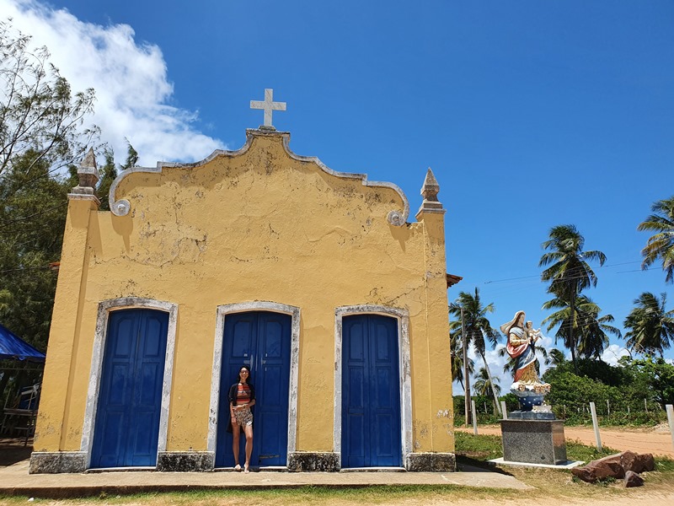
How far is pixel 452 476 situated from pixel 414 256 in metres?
3.57

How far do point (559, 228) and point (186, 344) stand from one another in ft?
93.6

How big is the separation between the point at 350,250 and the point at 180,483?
441 centimetres

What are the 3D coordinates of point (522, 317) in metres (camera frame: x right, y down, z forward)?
(3.67, 1.27, 9.74)

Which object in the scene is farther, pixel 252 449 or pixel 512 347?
pixel 512 347

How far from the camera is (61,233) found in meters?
15.1

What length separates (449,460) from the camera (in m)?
7.85

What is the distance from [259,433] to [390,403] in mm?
2191

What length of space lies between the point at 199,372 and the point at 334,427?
7.66 ft

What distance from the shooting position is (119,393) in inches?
309

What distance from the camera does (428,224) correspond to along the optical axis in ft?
29.1

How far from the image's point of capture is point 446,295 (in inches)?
338

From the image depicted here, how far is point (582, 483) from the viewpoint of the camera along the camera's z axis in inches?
289

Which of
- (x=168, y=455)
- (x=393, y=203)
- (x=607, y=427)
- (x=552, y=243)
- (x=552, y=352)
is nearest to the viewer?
(x=168, y=455)

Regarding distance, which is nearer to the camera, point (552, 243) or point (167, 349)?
point (167, 349)

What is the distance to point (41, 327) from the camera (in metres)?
15.8

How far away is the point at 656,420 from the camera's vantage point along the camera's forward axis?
18.5 meters

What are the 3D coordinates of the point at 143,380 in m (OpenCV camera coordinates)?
(-3.10, 2.04, 7.91)

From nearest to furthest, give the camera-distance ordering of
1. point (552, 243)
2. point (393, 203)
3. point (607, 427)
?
point (393, 203), point (607, 427), point (552, 243)

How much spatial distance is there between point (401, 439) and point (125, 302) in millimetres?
5018

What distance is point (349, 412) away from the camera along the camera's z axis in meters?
8.09

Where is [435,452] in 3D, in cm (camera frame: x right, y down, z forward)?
(158, 319, 790)

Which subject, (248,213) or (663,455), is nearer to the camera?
(248,213)
